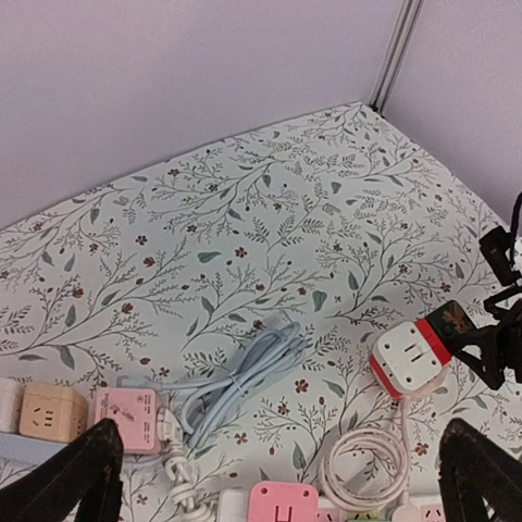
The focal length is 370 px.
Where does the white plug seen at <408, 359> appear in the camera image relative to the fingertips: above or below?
above

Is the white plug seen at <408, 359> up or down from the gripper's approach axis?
down

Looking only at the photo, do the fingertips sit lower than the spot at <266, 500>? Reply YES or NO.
NO

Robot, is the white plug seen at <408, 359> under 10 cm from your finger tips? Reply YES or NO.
NO

